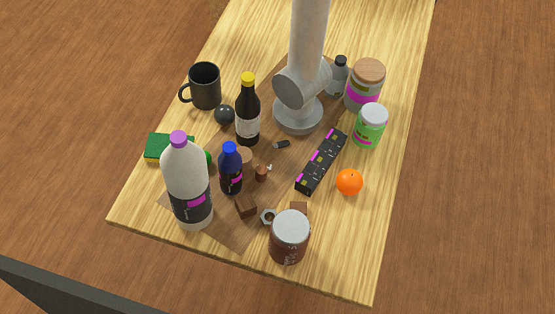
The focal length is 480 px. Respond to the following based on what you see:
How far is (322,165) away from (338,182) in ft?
0.191

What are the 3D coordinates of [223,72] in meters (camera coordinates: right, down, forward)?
(-0.152, -0.239, 1.342)

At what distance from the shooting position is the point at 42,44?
7.615 feet

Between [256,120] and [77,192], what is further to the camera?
[77,192]

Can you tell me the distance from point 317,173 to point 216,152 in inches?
10.23

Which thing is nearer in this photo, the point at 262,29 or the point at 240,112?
the point at 240,112

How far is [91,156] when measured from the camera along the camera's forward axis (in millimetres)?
1995

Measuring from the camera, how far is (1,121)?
2.065 metres

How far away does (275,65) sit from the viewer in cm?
136.6

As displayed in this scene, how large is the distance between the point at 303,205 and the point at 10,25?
203.5 cm

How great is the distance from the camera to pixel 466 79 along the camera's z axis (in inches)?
92.65

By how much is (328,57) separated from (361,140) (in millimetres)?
321

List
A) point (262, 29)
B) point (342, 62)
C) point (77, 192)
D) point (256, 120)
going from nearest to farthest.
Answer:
point (256, 120), point (342, 62), point (262, 29), point (77, 192)

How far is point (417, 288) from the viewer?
1.769m

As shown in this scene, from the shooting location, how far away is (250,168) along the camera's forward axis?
1.137 meters

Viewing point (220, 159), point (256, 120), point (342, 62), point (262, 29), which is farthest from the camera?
point (262, 29)

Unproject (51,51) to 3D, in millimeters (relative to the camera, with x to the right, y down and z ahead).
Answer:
(-1092, -510, 2299)

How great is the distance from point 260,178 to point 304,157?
136 mm

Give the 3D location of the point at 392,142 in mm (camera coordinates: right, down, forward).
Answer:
(300, -38, 1244)

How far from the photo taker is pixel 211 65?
4.025ft

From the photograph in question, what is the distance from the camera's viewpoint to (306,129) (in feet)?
3.993

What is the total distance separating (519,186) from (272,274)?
145.4 centimetres

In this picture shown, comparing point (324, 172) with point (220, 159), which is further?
point (324, 172)
